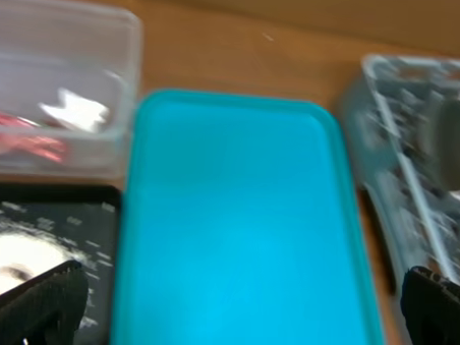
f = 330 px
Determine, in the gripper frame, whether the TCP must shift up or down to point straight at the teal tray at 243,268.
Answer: down
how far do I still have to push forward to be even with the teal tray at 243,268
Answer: approx. 234 millimeters
